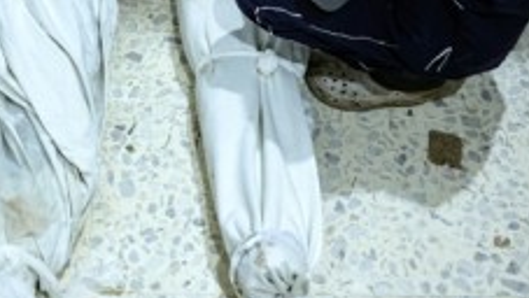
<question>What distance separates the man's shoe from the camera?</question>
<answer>2.20 m</answer>
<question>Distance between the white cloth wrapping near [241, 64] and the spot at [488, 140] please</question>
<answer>0.52 m</answer>
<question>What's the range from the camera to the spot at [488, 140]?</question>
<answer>2.17 m</answer>
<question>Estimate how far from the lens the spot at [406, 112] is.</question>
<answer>2.22 m</answer>
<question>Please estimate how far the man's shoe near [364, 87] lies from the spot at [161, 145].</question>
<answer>0.43 m</answer>
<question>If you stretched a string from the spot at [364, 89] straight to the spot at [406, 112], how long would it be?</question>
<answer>0.10 m</answer>
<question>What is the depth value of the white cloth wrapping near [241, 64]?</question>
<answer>2.12 m</answer>
